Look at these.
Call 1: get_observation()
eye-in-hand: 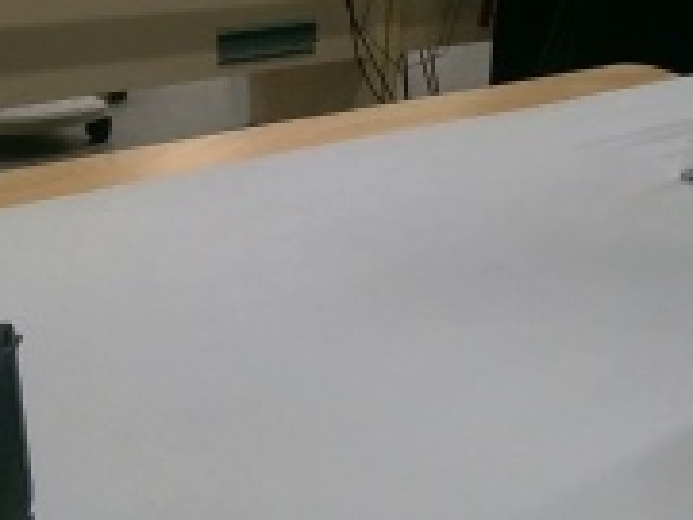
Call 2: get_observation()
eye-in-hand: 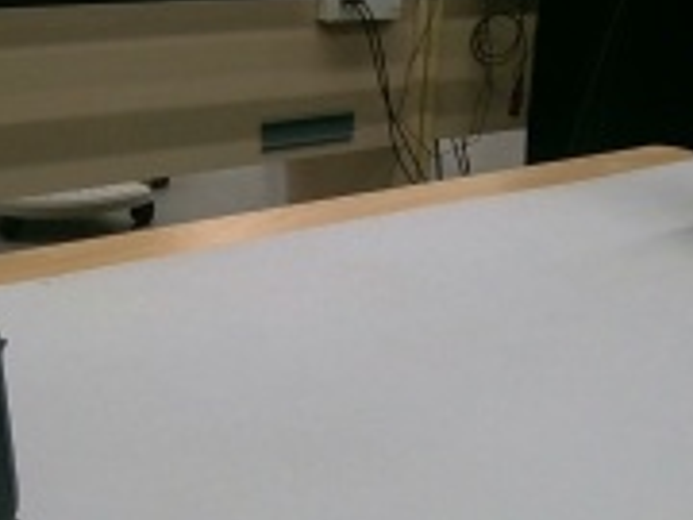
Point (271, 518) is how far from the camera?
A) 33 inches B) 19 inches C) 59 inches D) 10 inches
D)
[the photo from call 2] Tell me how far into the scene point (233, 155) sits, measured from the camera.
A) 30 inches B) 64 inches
B)
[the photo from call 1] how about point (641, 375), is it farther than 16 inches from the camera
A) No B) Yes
A)
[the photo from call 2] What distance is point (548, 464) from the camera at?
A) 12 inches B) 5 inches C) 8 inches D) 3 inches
A)
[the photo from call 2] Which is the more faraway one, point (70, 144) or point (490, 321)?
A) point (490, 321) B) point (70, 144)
B)
